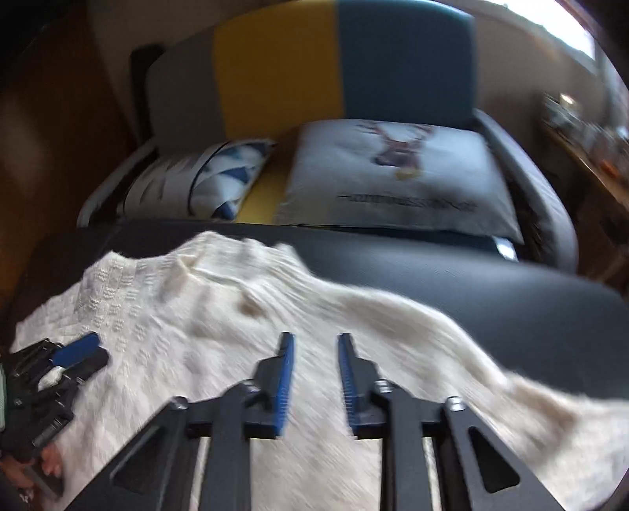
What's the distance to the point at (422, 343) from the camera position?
13.5 cm
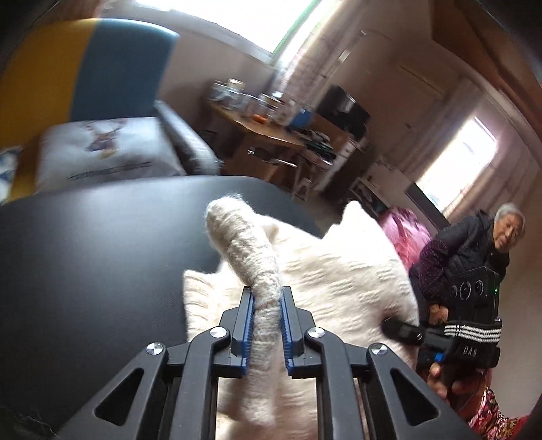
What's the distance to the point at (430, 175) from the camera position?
207.6 cm
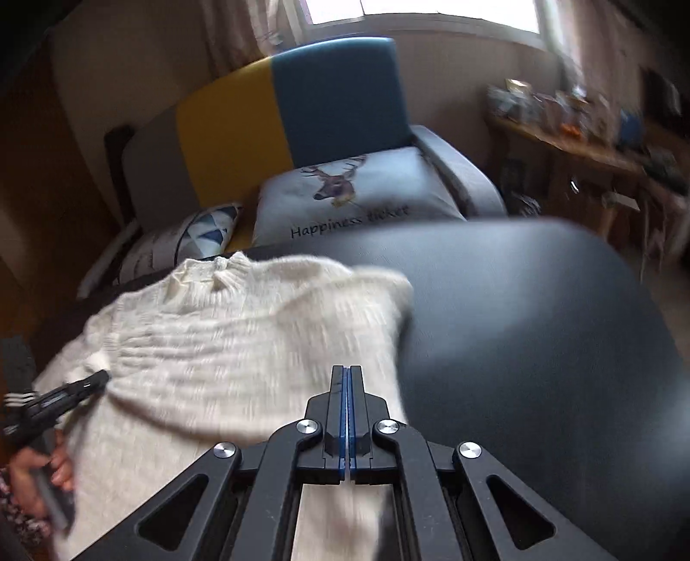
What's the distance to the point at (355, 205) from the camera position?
57.3 cm
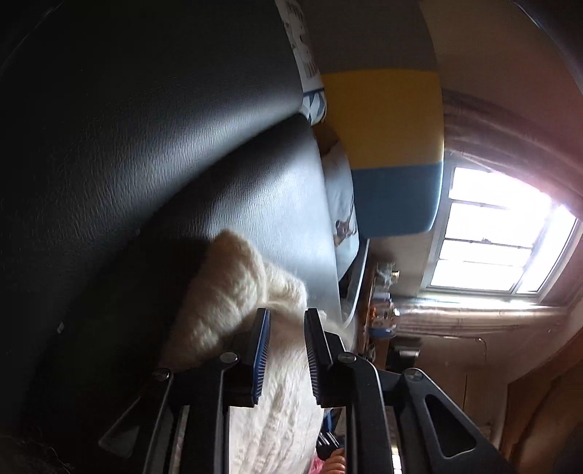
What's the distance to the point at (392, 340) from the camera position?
224.9 cm
